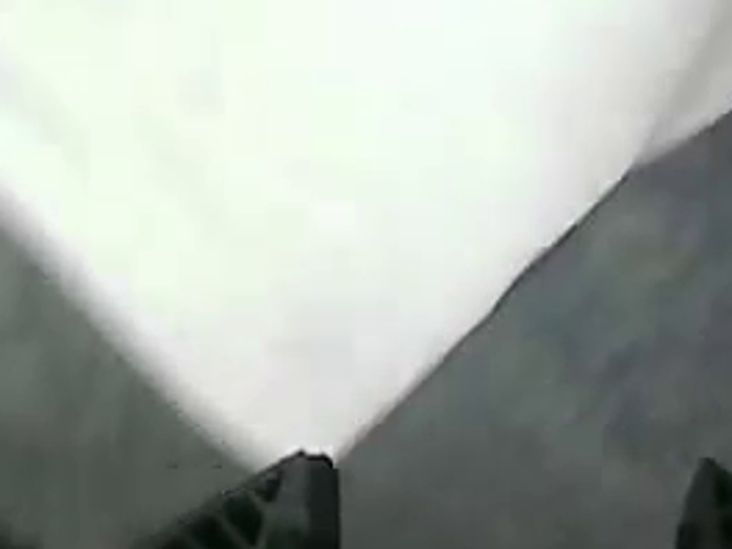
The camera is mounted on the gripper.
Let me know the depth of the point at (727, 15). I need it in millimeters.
184 millimeters
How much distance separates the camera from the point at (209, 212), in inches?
8.0 inches
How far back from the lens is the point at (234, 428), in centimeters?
22.1 centimeters
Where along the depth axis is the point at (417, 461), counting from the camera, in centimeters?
22.2 centimeters
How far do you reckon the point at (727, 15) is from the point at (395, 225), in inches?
2.4 inches
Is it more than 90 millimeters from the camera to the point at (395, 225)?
yes
